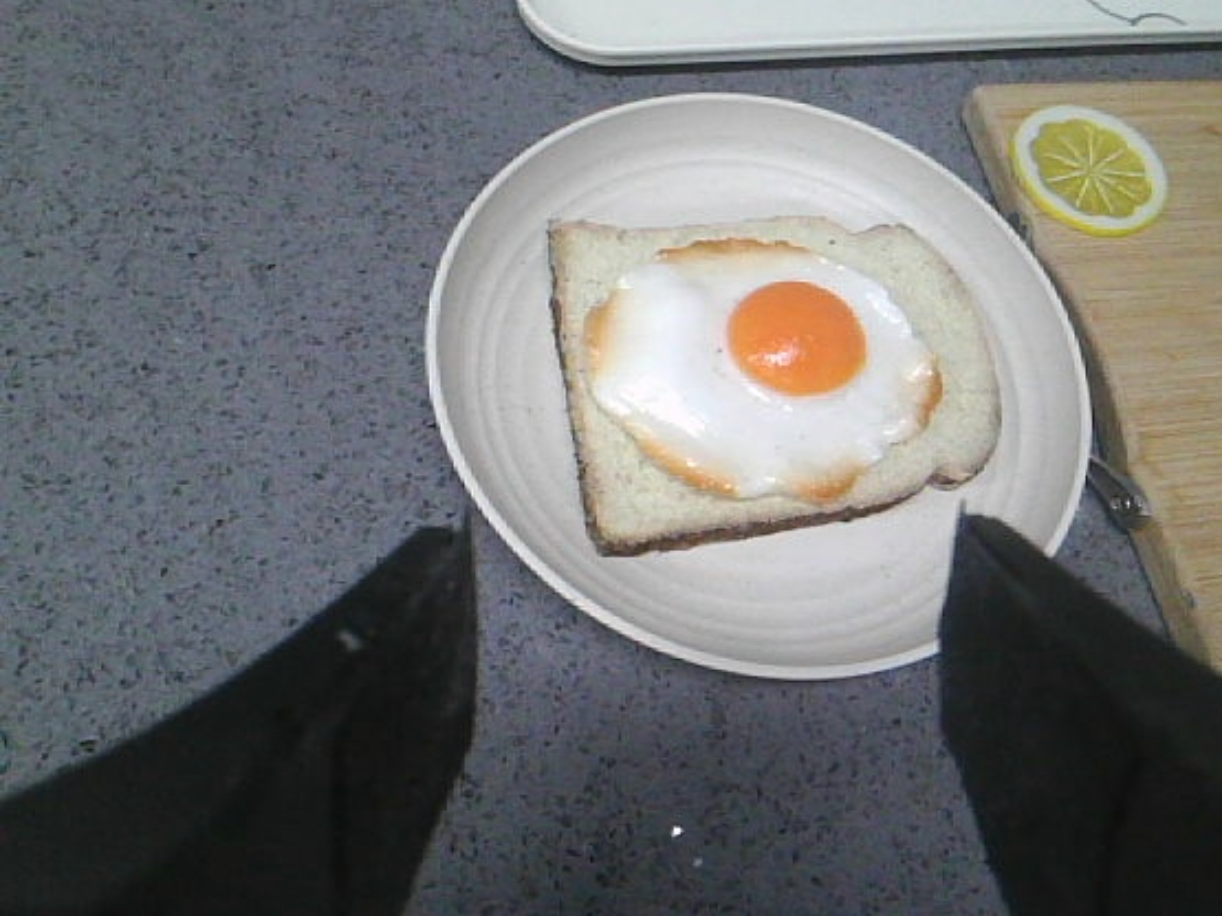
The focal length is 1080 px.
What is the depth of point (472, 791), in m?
0.265
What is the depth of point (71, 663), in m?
0.264
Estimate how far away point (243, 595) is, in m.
0.280
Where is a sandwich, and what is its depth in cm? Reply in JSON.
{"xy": [771, 377], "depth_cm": 31.3}
